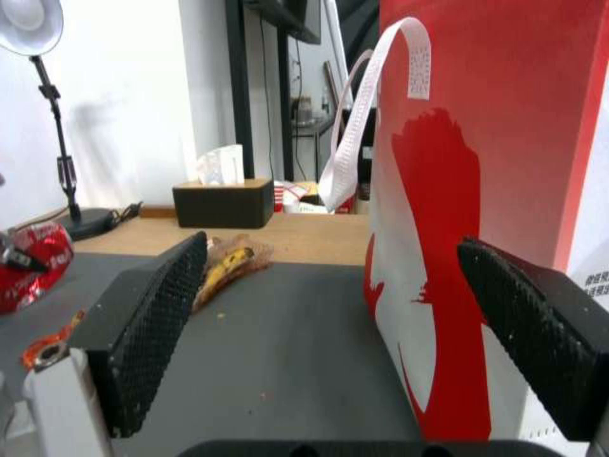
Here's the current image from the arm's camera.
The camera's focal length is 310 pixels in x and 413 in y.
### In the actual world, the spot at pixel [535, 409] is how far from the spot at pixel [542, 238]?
60mm

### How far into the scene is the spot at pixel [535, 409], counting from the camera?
137mm

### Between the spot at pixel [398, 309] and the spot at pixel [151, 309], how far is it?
233mm

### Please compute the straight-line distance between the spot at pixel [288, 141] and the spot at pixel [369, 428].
1245mm

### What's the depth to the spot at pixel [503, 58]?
137mm

